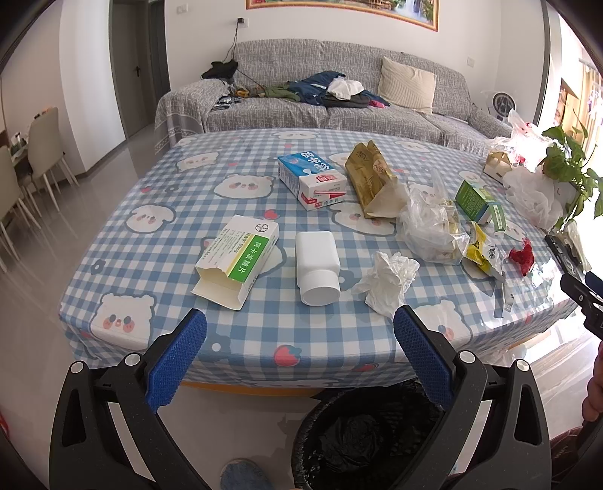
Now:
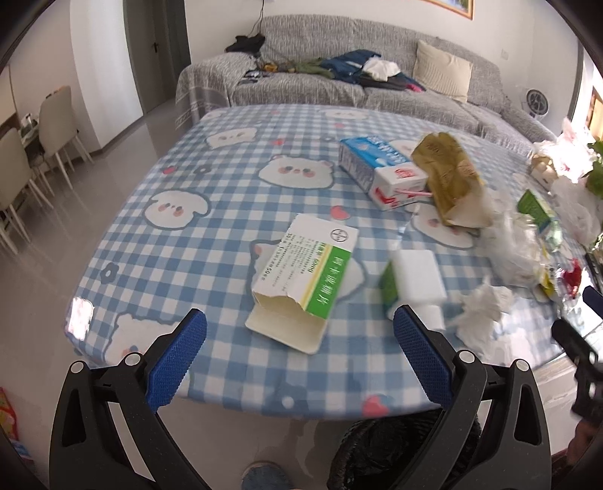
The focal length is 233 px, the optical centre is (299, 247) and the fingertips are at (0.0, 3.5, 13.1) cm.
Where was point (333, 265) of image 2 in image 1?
[253, 247]
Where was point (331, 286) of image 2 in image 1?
[249, 261]
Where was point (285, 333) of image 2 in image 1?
[217, 296]
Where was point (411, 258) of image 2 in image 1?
[309, 236]
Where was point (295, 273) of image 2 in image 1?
[225, 253]
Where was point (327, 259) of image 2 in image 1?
[249, 243]
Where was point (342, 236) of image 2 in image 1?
[263, 228]
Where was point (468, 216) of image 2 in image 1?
[387, 207]
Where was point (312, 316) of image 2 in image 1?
[233, 281]
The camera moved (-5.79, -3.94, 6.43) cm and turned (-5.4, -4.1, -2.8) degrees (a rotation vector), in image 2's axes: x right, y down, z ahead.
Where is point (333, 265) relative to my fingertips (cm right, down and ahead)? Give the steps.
In image 1: (253, 247)
Lens distortion: small
With the camera's turn undone = (253, 247) rotated by (5.4, 4.1, 2.8) degrees = (271, 223)
Shift in x = 271 - 333 = -62 px
Pixels from centre = 271 - 299 = -28 px
Depth = (focal length * move right - pixels from centre * move ahead) / shift = (233 * (-5.79) - (-28) * 6.43) / (-62) = (-1349.07 - (-180.04)) / (-62) = -1169.03 / (-62) = 18.9 cm
Right of the camera = (x - centre x) * depth / focal length = (333 - 299) * 18.9 / 233 = 2.8 cm
Down from the camera = (y - centre y) * depth / focal length = (265 - 247) * 18.9 / 233 = 1.5 cm
From the fingertips = (right, down, depth) - fingertips = (2.8, 1.5, 18.9) - (0.0, 3.5, 13.1) = (2.8, -2.0, 5.8) cm
Between the fingers? no
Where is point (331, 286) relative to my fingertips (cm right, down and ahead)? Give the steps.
In image 1: (249, 261)
Lens distortion: small
With the camera's turn undone = (249, 261) rotated by (5.4, 4.1, 2.8) degrees = (266, 237)
Shift in x = 266 - 331 = -65 px
Pixels from centre = 266 - 299 = -33 px
Depth = (focal length * move right - pixels from centre * move ahead) / shift = (233 * (-5.79) - (-33) * 6.43) / (-65) = (-1349.07 - (-212.19)) / (-65) = -1136.88 / (-65) = 17.5 cm
Right of the camera = (x - centre x) * depth / focal length = (331 - 299) * 17.5 / 233 = 2.4 cm
Down from the camera = (y - centre y) * depth / focal length = (286 - 247) * 17.5 / 233 = 2.9 cm
From the fingertips = (right, down, depth) - fingertips = (2.4, 2.9, 17.5) - (0.0, 3.5, 13.1) = (2.4, -0.6, 4.4) cm
Between the fingers? no
